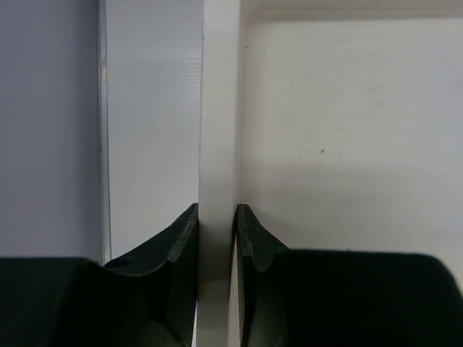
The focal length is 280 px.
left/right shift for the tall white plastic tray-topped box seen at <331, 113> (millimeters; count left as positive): -57
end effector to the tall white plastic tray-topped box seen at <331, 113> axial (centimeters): 3.3
